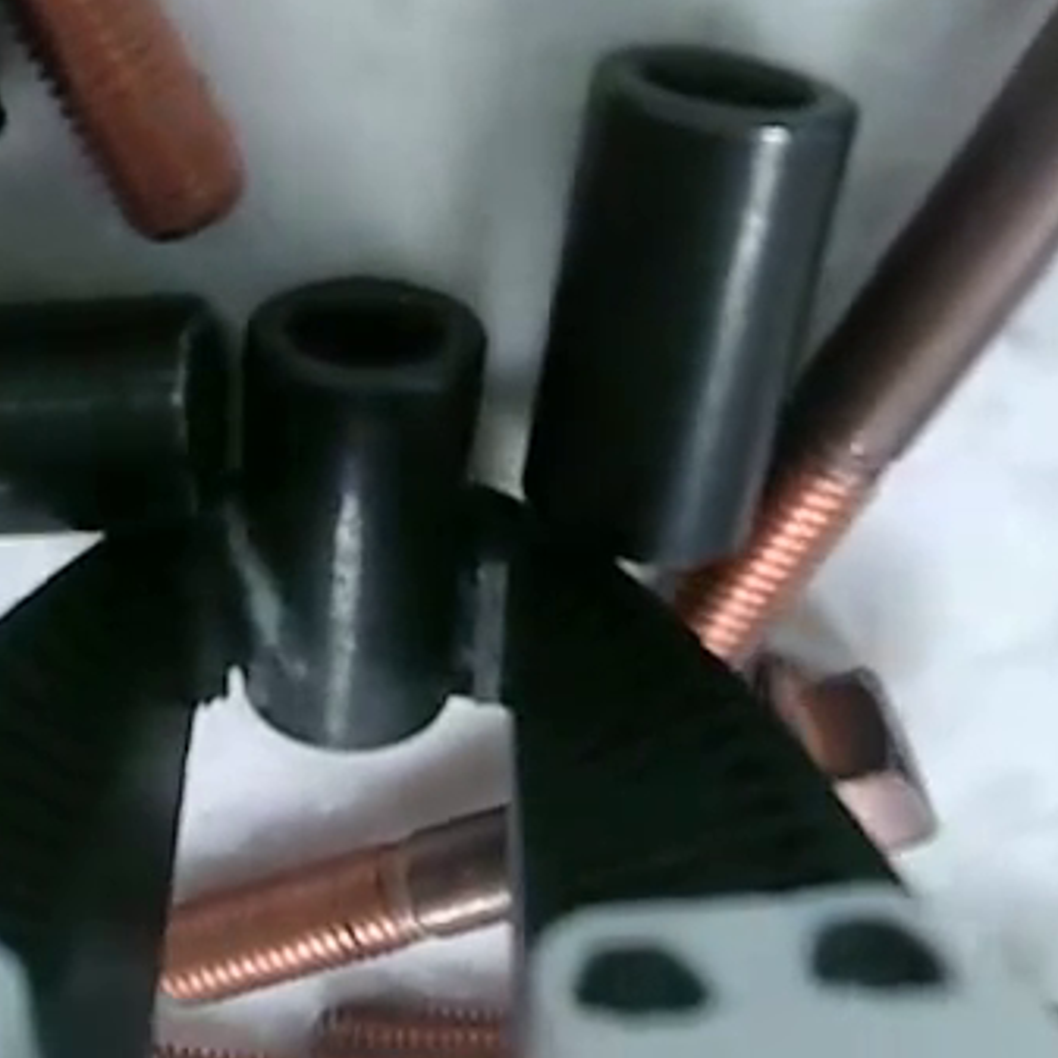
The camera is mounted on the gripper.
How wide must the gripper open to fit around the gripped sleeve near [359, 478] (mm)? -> Roughly 19 mm.
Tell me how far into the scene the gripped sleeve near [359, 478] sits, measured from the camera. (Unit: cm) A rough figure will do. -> Roughly 11 cm from the viewpoint.
